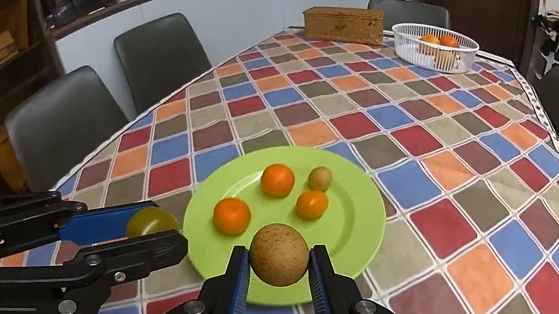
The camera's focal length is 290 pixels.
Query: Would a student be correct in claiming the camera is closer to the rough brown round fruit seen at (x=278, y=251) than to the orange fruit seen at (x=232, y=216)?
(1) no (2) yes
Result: 2
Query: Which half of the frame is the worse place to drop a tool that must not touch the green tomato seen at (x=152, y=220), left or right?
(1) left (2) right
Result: 1
